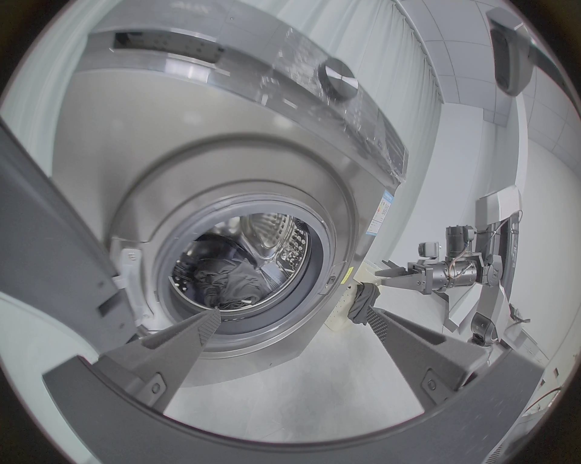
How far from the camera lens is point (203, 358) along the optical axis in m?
0.264

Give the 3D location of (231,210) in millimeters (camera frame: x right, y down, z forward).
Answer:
(-68, -25, 172)

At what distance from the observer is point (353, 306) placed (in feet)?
2.125

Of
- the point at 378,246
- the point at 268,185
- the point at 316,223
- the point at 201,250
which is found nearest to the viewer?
the point at 268,185

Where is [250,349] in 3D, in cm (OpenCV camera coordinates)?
(-10.2, 30.1, 33.6)

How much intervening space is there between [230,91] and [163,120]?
6.7 cm

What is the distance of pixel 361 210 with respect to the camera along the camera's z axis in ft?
0.967

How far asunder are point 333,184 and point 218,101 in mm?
188

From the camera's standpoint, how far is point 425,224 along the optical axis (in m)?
1.805

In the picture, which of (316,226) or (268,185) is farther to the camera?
(316,226)

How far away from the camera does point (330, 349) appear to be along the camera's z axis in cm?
64.9

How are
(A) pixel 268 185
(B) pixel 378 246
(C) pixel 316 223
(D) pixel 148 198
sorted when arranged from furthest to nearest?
(B) pixel 378 246 > (C) pixel 316 223 > (A) pixel 268 185 > (D) pixel 148 198

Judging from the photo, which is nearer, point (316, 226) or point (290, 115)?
point (290, 115)

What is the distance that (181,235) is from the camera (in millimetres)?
156

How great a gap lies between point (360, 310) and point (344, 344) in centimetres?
25.1

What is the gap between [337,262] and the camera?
34.9cm

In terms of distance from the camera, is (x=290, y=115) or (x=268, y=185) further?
(x=268, y=185)

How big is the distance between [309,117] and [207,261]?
45.6 centimetres

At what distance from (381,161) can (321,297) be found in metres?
0.341

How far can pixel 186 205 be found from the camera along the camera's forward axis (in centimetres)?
15.1

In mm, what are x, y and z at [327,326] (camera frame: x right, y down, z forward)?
(208, 538, 789)

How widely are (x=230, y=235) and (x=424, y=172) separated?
2.568 m

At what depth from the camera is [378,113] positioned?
20.9cm
